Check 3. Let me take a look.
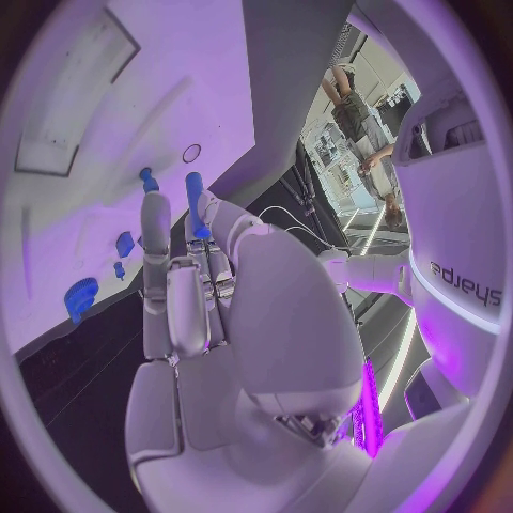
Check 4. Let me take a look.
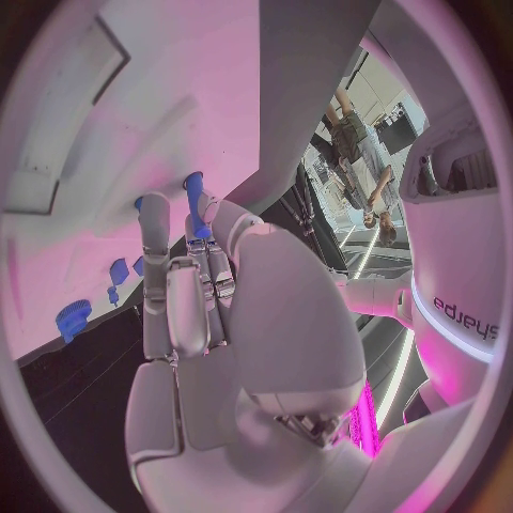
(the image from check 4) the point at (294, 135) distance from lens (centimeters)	19.0
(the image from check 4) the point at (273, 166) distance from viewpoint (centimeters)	25.2
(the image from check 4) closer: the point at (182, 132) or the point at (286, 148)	point at (182, 132)
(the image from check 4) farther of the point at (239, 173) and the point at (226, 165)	point at (239, 173)
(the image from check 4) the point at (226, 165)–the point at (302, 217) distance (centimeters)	58.6
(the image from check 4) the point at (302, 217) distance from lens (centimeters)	66.2
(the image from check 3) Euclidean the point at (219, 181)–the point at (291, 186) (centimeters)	49.8
